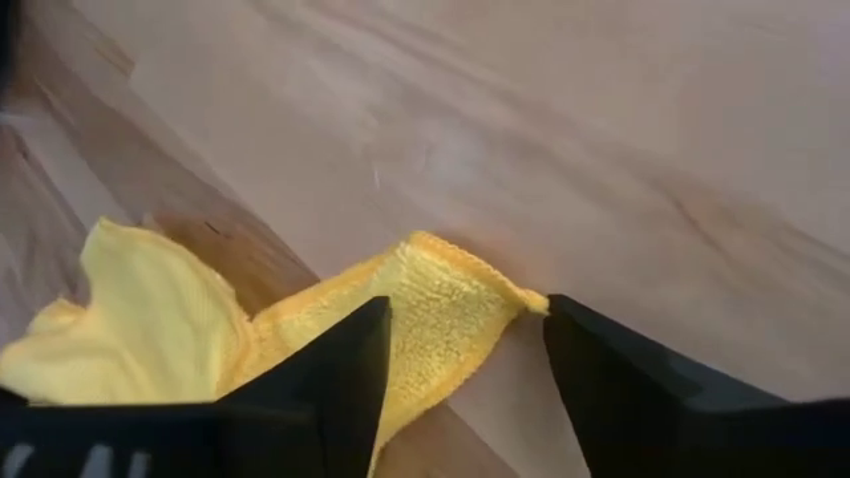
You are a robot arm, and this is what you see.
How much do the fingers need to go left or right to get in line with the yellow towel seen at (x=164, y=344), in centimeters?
left 12.1 centimeters
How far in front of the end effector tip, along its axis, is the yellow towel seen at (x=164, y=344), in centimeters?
5.3 centimeters
